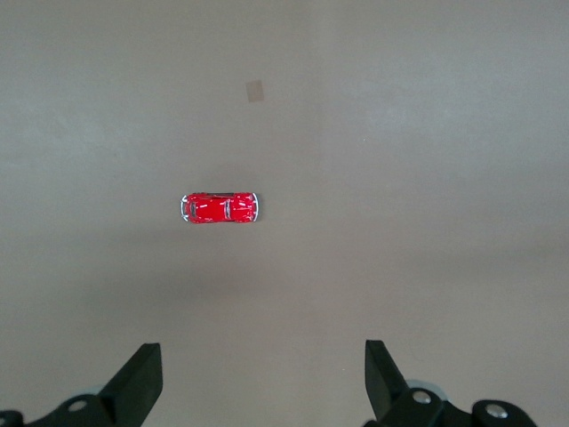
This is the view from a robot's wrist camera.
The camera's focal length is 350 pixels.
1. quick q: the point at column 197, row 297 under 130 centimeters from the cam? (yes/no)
Yes
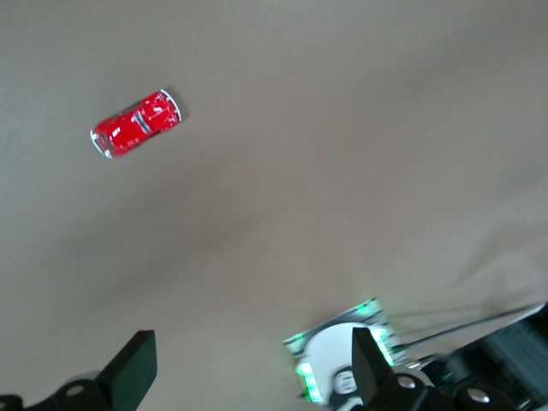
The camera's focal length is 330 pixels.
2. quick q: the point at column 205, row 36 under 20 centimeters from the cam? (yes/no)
No
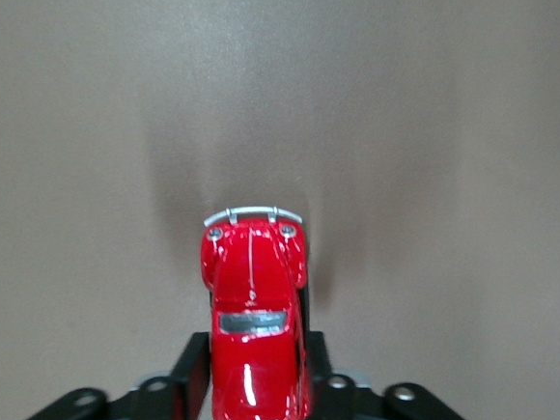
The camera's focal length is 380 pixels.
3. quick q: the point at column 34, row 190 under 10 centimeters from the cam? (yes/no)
No
